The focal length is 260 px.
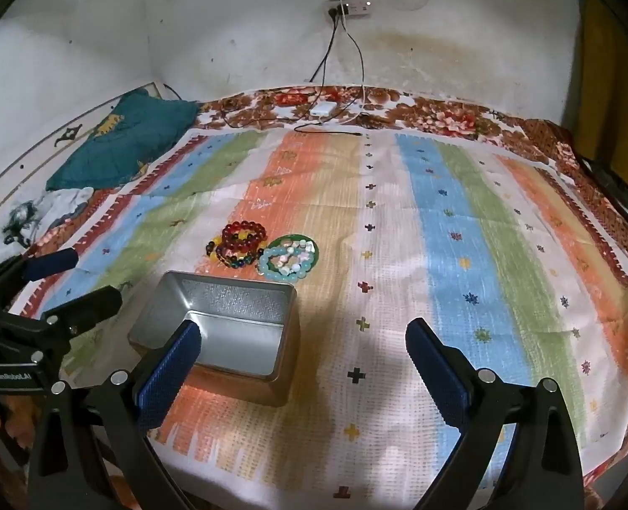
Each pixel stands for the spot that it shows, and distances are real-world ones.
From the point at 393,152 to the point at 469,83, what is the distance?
2.208 feet

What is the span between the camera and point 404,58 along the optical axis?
2.513 feet

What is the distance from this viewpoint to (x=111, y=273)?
32.5 centimetres

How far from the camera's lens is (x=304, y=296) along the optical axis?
0.980 feet

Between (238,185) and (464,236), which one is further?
(238,185)

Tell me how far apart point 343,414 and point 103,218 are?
24.29 inches

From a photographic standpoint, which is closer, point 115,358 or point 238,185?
point 115,358

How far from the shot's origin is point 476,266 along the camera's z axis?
0.318 m

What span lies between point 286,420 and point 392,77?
44.83 inches

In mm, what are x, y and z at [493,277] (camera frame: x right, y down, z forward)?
(254, 31, 302)

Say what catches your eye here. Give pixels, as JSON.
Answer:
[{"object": "green ring", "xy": [316, 254]}]

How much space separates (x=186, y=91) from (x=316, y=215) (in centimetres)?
115.4

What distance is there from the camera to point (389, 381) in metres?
0.213

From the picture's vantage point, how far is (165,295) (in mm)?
235

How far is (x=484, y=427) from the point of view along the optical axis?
45 millimetres

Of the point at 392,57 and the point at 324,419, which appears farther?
the point at 392,57

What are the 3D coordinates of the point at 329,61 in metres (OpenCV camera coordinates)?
(0.069, -0.793, 0.843)

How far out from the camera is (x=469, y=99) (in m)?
0.810
